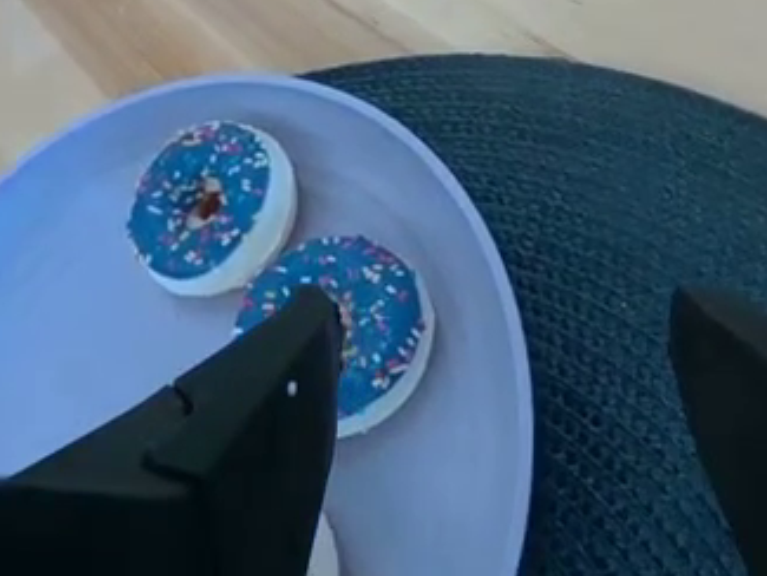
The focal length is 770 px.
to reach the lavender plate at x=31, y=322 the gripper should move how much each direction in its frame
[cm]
12.9 left, then 6.2 down, then 10.1 forward
